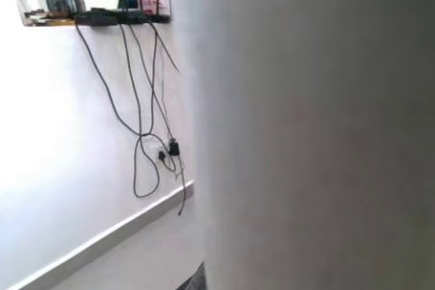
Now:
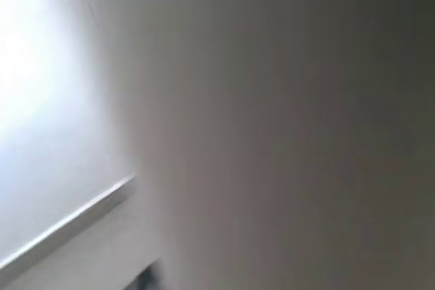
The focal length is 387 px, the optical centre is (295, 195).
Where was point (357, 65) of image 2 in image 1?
out of view
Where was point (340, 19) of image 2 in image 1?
out of view
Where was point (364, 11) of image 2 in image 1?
out of view
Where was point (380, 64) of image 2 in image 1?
out of view
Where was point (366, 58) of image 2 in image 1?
out of view
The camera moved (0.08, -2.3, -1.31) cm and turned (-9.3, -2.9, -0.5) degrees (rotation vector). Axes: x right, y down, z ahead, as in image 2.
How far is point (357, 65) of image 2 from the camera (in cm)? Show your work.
Same point in image 1: out of view, so can't triangulate
Estimated depth ~ 6.1 cm
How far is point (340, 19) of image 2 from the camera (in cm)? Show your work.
Same point in image 1: out of view, so can't triangulate
Estimated depth ~ 6.1 cm
